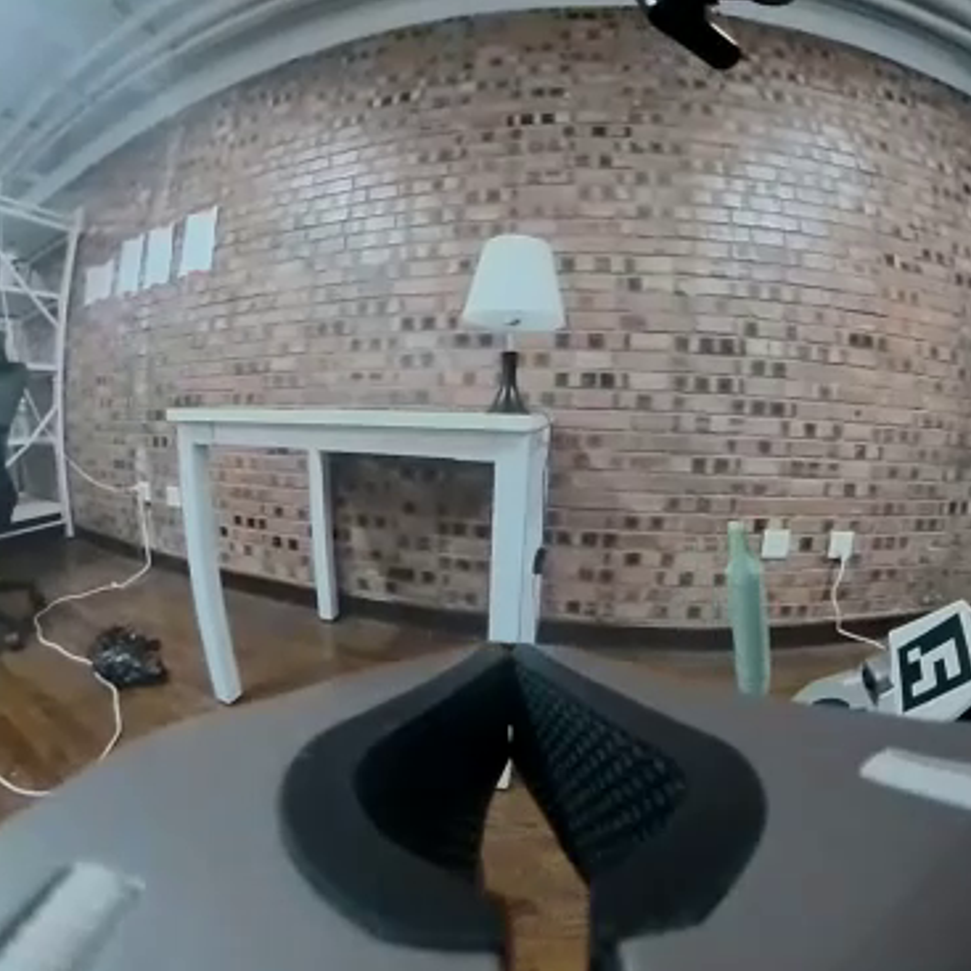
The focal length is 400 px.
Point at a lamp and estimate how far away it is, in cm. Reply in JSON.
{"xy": [514, 289], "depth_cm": 73.4}
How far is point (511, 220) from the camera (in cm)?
118.6
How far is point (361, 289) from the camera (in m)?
1.28
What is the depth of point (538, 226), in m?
1.17
